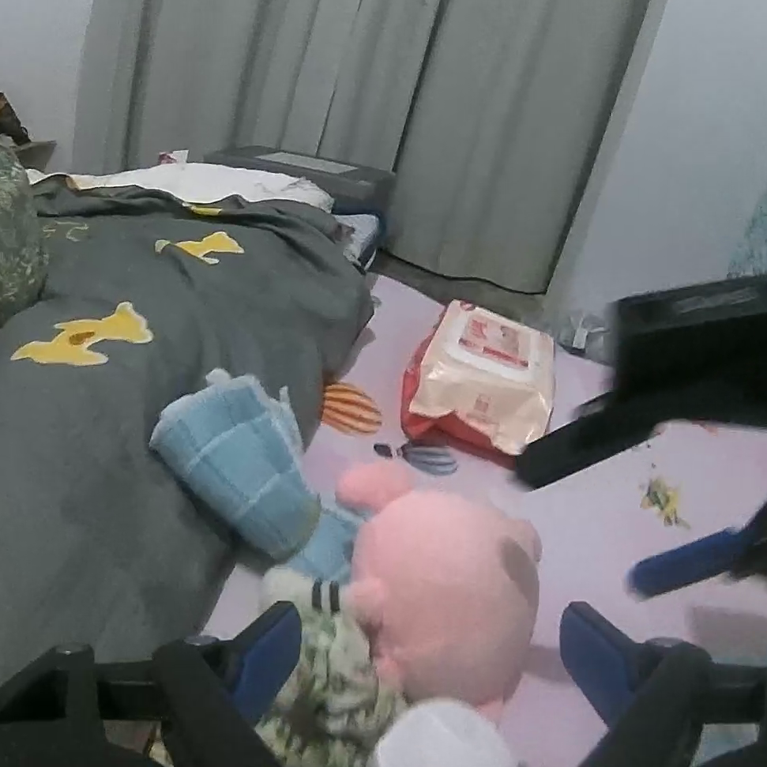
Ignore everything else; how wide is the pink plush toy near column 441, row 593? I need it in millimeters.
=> 78
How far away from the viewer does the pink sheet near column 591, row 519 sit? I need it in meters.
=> 0.422
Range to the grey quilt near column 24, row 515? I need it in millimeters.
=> 195
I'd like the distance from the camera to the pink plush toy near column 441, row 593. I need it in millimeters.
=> 221
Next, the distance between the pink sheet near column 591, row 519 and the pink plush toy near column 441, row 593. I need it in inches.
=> 9.1
